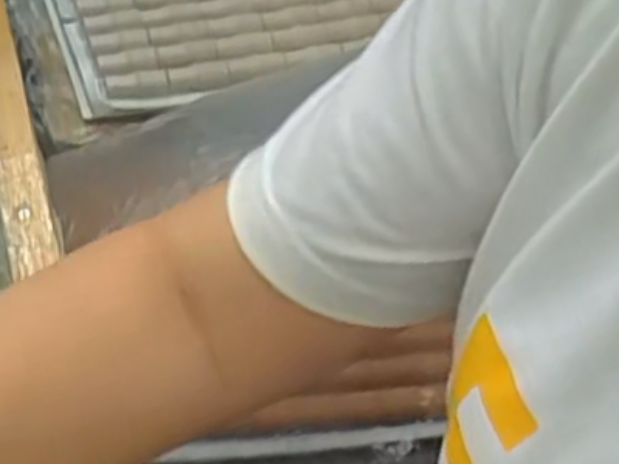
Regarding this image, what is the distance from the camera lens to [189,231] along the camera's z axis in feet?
1.246

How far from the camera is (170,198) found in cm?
72.9

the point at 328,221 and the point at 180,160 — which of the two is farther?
the point at 180,160

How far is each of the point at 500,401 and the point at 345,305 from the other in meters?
0.087

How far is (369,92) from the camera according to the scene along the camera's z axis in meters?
0.305

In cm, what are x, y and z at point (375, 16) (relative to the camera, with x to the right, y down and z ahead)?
(6.4, -21.6, 99.7)

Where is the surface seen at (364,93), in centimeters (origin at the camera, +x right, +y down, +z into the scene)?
(1.7, -4.3, 30.7)

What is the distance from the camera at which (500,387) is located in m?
0.272

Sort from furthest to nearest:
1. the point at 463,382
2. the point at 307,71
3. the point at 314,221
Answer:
the point at 307,71 → the point at 314,221 → the point at 463,382

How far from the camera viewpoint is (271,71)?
0.920m

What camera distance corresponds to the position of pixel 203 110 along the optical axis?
0.838 meters

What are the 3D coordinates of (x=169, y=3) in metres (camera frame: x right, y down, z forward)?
(-0.141, -0.229, 0.980)

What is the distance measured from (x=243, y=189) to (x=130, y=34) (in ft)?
2.098

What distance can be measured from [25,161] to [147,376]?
0.743 ft

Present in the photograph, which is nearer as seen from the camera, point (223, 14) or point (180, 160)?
point (180, 160)

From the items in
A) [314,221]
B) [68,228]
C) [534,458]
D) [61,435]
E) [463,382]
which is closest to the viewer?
[534,458]

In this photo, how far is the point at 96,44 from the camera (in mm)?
925

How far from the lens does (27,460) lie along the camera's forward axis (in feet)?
1.154

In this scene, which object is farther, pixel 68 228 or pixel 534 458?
pixel 68 228

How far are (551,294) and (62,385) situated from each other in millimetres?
187

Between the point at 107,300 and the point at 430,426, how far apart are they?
18.19 inches

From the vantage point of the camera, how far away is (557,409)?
0.838 feet

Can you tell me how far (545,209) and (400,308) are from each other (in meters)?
0.098
